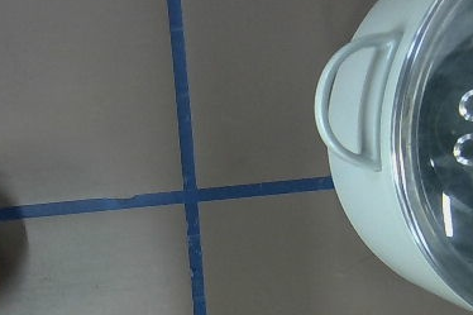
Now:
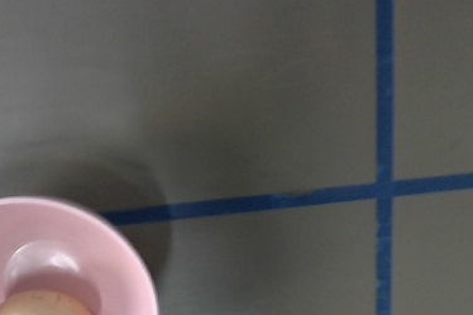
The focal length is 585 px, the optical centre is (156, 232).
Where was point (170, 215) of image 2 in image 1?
[23, 214]
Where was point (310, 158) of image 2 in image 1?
[130, 171]
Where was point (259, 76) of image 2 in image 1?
[88, 107]
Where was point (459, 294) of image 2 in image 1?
[259, 283]
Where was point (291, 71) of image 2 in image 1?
[111, 104]
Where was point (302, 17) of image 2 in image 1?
[117, 65]
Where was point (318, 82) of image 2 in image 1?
[132, 113]
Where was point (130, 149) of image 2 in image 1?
out of view
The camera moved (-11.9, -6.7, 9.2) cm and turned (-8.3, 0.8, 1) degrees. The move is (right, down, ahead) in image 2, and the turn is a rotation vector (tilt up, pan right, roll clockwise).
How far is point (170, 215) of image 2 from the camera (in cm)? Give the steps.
In image 1: (23, 214)
Lens distortion: small
Corrected for the turn = (23, 214) rotated by (8.3, -0.8, -1) degrees = (11, 130)
Parallax in x = 11 - 170 = -159 px
Pixels from centre = 11 - 156 = -145 px
Depth = (focal length × move right - pixels from centre × move ahead) / parallax = (585 × (-11.9) - (-145) × 9.2) / (-159) = (-6961.5 - (-1334)) / (-159) = -5627.5 / (-159) = 35.4 cm
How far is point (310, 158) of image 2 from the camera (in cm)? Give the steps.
In image 1: (130, 171)
Lens distortion: small
Corrected for the turn = (130, 171) rotated by (8.3, -0.8, -1) degrees = (119, 84)
Parallax in x = 119 - 310 = -191 px
Pixels from centre = 119 - 156 = -37 px
Depth = (focal length × move right - pixels from centre × move ahead) / parallax = (585 × (-11.9) - (-37) × 9.2) / (-191) = (-6961.5 - (-340.4)) / (-191) = -6621.1 / (-191) = 34.7 cm
